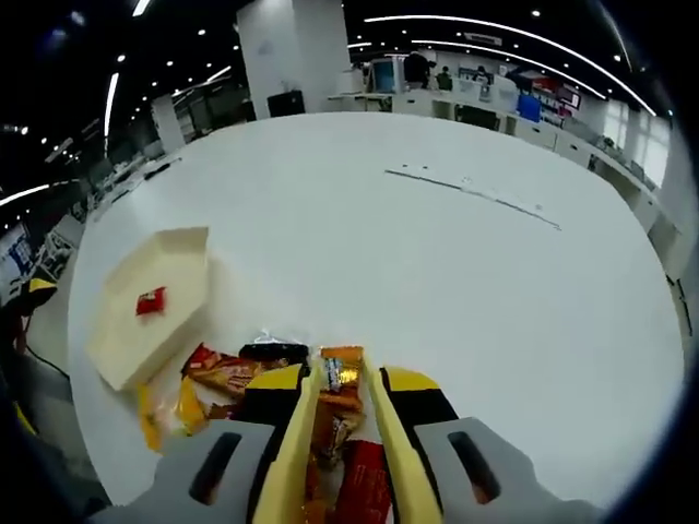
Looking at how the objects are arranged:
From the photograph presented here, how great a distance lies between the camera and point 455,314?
158 mm

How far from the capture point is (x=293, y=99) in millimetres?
2072

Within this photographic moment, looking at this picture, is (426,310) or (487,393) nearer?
(487,393)

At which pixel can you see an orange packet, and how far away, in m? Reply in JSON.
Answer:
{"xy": [340, 371], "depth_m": 0.122}

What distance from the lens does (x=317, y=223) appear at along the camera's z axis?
25.7 cm

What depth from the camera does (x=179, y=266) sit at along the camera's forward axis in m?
0.223

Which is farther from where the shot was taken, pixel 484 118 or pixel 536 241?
pixel 484 118

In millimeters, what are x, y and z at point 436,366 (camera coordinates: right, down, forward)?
(60, 66, 134)

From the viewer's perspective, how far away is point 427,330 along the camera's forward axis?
0.504 feet

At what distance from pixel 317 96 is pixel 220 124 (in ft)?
11.398

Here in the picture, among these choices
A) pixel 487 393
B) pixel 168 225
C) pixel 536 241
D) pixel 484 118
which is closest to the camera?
pixel 487 393

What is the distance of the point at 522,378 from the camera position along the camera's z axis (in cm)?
11.2

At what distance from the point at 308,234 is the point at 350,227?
0.045m

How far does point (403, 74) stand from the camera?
165.3 centimetres

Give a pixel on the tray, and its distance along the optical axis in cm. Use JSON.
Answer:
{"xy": [175, 278], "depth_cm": 21.0}

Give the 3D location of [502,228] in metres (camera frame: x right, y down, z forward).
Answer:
(0.185, -0.044, 0.223)

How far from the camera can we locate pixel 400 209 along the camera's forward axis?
0.262 metres

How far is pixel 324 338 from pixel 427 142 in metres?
0.498

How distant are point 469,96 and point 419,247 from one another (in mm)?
2185

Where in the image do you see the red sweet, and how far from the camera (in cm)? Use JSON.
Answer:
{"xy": [150, 301], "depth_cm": 17.1}
